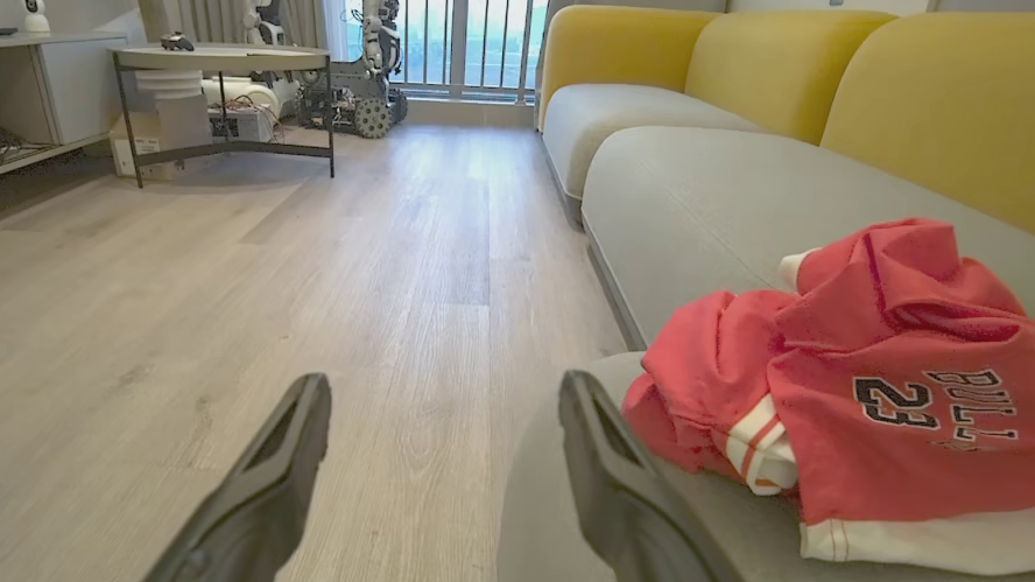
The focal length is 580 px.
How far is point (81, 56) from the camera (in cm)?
198.5
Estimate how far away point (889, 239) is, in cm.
29.2
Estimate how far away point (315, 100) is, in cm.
333.5
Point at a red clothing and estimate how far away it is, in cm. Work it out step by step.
Position in the image: (878, 388)
Opposite edges: (865, 230), (881, 560)
Span in the image = sqrt((881 - 865)^2 + (560 - 230)^2) = 330 px
Actual span ≈ 16.0 cm
Distance from the camera = focal length * actual span / span in the image = 580 * 16.0 / 330 = 28.1 cm
